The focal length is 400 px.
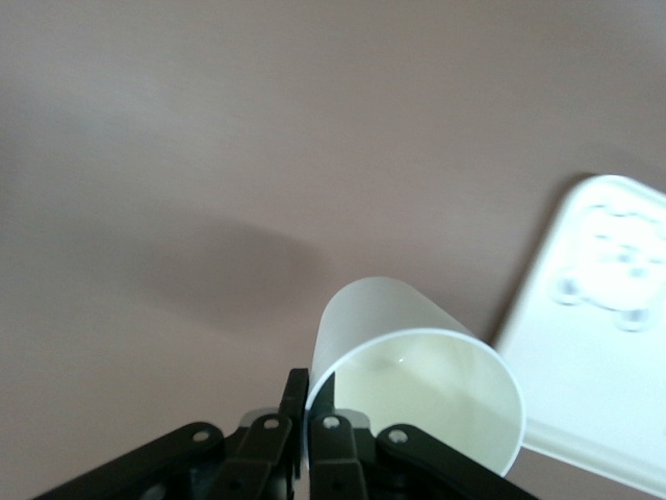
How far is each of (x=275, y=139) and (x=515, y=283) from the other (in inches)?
8.38

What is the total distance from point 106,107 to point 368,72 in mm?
185

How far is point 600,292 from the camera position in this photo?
313 millimetres

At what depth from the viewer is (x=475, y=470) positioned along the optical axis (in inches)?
3.86

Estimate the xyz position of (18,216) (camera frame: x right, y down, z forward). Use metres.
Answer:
(-0.226, -0.027, 0.284)

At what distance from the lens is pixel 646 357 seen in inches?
12.78

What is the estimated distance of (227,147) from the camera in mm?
286

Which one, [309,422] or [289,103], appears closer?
[309,422]

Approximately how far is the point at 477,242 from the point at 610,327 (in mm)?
130

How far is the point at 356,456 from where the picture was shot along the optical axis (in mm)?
105

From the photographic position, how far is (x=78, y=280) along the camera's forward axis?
0.293 m

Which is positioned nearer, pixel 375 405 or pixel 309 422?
pixel 309 422

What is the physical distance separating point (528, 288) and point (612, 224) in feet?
0.262

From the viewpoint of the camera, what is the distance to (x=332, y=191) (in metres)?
0.295

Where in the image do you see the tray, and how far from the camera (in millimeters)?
[604, 333], 318 millimeters

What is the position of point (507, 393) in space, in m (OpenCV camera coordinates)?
(0.062, 0.050, 0.145)

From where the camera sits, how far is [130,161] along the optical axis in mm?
284

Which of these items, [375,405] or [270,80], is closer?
[375,405]
